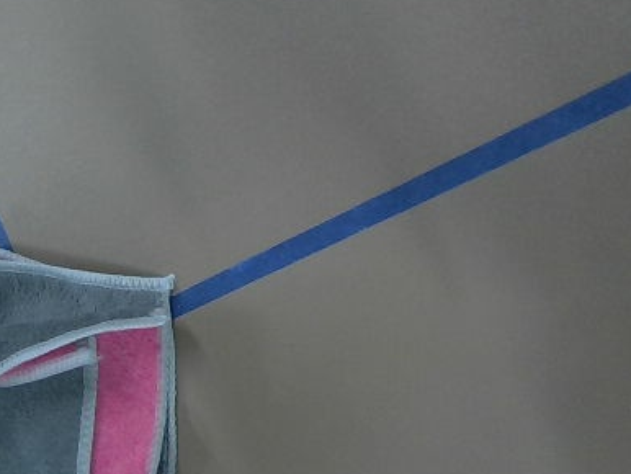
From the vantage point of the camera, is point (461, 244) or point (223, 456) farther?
point (223, 456)

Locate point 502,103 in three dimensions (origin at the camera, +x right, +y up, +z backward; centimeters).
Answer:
(6.8, 4.8, -27.6)

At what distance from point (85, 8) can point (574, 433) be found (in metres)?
0.275

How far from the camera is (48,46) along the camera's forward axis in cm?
35.4

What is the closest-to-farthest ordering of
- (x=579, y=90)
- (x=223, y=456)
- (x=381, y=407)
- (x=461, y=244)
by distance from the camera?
1. (x=579, y=90)
2. (x=461, y=244)
3. (x=381, y=407)
4. (x=223, y=456)

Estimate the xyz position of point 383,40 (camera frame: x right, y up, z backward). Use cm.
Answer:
(2.6, 7.6, -29.0)

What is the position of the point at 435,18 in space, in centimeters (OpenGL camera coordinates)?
(4.5, 8.1, -28.0)

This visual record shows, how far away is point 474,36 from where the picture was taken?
27.6 cm

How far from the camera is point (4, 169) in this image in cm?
37.7

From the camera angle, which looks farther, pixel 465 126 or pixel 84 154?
pixel 84 154

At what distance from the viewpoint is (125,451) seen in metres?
0.353

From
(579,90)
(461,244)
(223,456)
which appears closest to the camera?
(579,90)

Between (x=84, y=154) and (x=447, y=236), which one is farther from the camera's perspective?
(x=84, y=154)

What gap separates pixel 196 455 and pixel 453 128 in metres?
0.194

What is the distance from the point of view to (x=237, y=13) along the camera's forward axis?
0.312 metres

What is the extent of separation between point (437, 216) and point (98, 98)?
16.8cm

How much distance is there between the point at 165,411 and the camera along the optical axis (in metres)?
0.354

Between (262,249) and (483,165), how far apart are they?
101 millimetres

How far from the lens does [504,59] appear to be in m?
0.273

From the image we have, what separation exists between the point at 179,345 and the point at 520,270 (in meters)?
0.160

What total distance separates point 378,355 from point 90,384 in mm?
140

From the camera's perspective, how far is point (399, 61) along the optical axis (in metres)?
0.288

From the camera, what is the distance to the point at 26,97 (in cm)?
36.4
